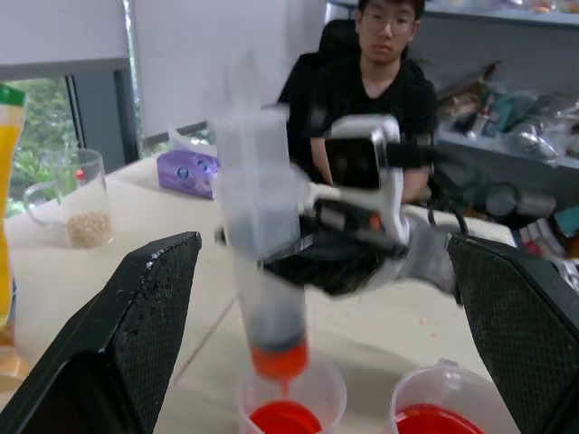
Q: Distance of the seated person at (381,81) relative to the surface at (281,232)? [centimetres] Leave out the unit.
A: 102.0
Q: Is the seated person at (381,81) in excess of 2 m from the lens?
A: no
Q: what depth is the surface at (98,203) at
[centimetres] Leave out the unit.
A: 48.9
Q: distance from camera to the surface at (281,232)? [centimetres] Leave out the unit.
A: 18.3
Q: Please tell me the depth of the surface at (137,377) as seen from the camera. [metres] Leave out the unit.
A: 0.064
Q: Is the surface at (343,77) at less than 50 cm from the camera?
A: no
